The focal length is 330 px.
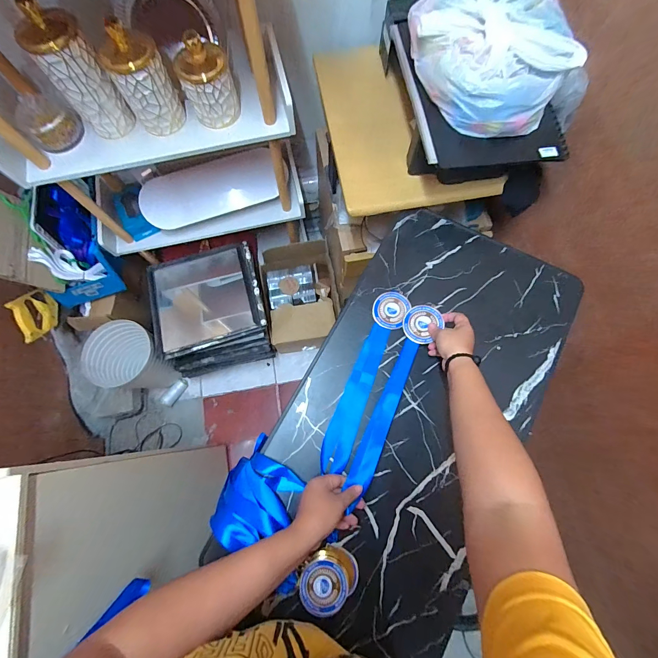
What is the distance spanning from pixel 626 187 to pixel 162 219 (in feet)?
3.677

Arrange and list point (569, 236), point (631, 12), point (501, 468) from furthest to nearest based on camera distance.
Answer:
point (569, 236)
point (631, 12)
point (501, 468)

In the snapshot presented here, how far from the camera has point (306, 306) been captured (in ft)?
4.176

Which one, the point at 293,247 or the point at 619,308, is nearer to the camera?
the point at 619,308

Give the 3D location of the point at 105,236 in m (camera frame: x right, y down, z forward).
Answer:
(-0.676, -0.280, 0.986)

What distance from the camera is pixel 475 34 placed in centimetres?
51.5

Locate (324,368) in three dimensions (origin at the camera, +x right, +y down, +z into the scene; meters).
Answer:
(-0.009, 0.074, 0.617)

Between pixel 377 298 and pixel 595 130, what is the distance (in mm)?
466

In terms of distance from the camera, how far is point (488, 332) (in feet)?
2.055

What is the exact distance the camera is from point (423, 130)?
0.575 m

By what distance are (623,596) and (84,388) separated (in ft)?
5.449

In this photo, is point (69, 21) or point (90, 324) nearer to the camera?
point (69, 21)

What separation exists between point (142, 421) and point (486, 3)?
1540mm

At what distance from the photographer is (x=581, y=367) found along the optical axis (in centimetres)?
71.7

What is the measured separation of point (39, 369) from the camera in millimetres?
1079

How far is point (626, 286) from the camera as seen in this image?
0.583 m

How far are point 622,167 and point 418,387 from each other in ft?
1.605

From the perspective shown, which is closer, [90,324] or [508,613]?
[508,613]

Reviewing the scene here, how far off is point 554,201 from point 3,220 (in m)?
1.427

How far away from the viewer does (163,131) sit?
743 mm

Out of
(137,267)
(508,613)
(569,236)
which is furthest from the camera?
(137,267)

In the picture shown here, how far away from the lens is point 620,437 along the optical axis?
0.673 metres

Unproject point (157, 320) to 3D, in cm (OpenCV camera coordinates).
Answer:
(-58.4, -2.9, 110.9)
